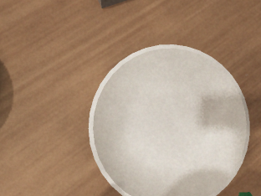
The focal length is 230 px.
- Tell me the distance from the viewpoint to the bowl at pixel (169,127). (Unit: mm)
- approx. 196 mm
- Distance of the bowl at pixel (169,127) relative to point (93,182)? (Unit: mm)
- approx. 77 mm
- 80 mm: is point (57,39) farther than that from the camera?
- yes
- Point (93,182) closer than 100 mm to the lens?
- no
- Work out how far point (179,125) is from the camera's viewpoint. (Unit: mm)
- approx. 197 mm
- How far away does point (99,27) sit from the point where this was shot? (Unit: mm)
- approx. 208 mm
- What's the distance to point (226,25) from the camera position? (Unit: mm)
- approx. 216 mm
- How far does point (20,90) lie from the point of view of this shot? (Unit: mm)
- approx. 197 mm
